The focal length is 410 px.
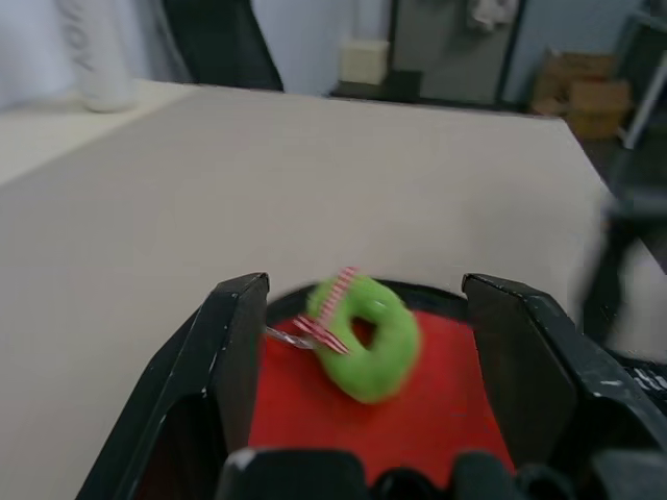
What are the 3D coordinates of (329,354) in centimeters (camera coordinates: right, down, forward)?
(-0.2, 5.0, 20.0)

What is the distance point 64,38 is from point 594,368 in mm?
723

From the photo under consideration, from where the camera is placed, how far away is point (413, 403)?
0.198 meters

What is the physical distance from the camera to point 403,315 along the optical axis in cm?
21.4

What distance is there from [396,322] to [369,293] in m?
0.022

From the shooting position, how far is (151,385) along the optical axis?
0.204 feet

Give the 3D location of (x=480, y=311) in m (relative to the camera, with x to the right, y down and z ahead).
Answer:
(0.034, 0.014, 0.094)

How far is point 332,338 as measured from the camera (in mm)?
202

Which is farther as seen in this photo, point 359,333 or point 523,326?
point 359,333

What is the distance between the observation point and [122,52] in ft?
2.016

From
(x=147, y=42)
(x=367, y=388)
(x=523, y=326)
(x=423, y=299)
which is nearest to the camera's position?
(x=523, y=326)

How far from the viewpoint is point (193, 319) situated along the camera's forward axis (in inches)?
2.86

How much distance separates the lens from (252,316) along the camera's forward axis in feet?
0.278

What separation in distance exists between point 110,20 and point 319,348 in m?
0.611

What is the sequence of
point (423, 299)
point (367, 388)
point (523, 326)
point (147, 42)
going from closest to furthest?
point (523, 326)
point (367, 388)
point (423, 299)
point (147, 42)

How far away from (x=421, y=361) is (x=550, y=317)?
155 mm

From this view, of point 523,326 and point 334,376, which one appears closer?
point 523,326

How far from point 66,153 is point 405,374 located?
48.7 cm

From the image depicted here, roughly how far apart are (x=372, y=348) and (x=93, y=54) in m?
0.627

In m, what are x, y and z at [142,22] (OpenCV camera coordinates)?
(-0.410, -0.488, 0.865)

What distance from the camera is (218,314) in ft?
0.238

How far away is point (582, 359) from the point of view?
63 mm

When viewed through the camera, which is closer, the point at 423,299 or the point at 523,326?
the point at 523,326
